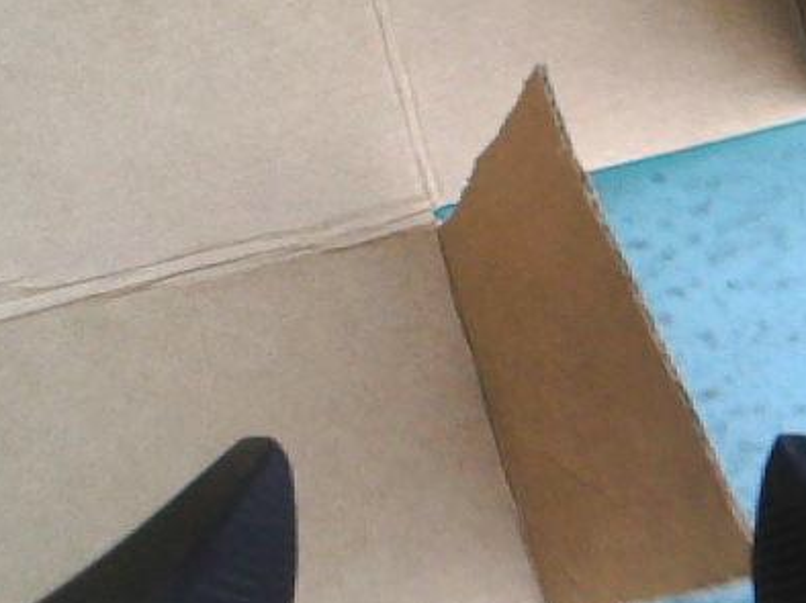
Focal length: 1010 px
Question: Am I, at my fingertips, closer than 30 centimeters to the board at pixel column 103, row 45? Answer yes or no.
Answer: yes

